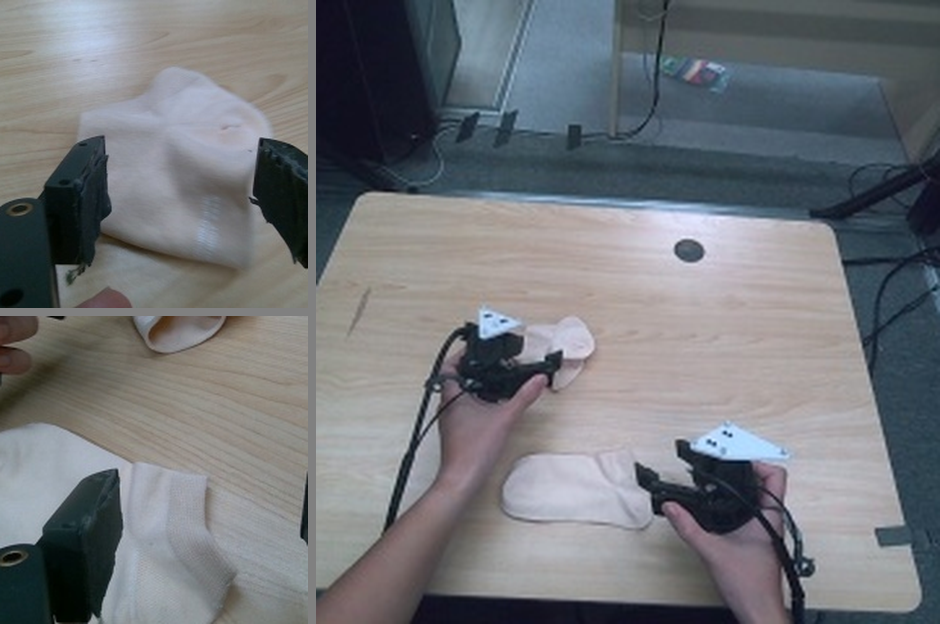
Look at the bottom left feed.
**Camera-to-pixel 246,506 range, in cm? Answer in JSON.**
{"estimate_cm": 15.9}

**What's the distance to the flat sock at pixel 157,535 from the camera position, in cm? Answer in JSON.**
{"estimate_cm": 15.4}

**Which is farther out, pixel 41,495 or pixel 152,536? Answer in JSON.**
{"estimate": "pixel 41,495"}

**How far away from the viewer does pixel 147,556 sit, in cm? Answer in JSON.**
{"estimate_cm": 15.2}

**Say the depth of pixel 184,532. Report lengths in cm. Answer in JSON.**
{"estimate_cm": 15.0}

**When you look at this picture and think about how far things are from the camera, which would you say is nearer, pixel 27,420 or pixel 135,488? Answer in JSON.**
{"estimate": "pixel 135,488"}

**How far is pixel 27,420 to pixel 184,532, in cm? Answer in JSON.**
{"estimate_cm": 15.8}

